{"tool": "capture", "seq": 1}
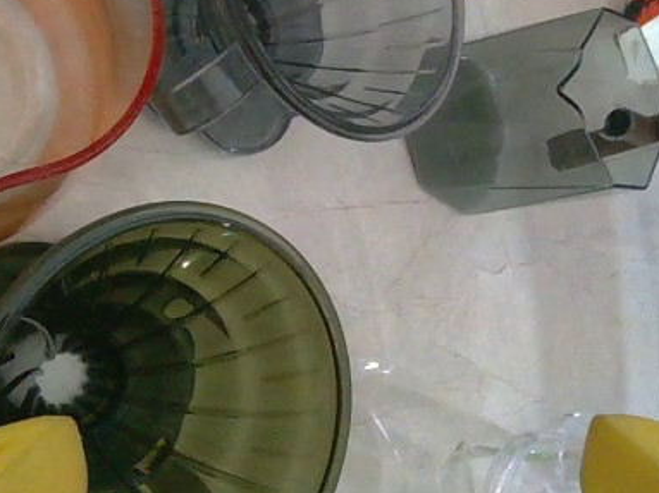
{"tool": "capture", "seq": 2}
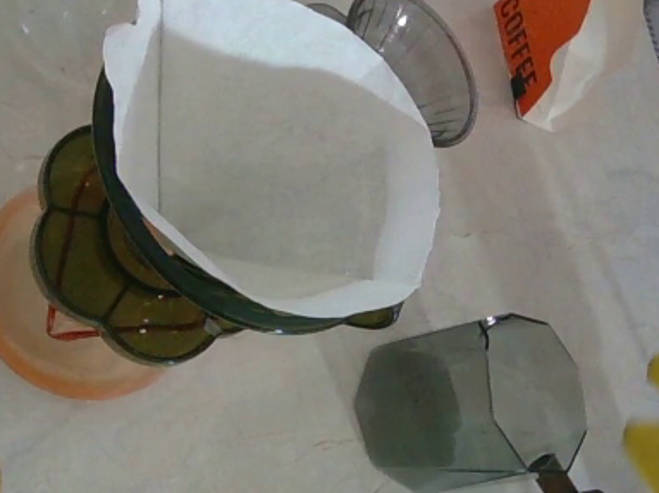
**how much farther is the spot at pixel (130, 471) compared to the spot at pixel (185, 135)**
About 3.7 inches

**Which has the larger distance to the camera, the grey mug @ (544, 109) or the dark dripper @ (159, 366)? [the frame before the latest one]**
The grey mug

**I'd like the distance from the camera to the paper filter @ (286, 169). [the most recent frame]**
About 9.0 inches

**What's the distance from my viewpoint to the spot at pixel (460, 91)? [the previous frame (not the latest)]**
About 12.2 inches

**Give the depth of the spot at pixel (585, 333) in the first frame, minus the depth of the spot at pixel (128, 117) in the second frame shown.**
11.6 inches

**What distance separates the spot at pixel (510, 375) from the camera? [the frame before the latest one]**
About 15.5 inches

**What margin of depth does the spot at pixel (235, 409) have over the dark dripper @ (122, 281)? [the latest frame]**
About 4.6 inches

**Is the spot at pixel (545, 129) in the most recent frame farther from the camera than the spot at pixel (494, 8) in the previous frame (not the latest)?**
Yes

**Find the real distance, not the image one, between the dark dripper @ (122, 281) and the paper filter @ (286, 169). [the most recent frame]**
About 2.7 inches

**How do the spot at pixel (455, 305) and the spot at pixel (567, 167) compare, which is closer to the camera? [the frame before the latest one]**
The spot at pixel (567, 167)

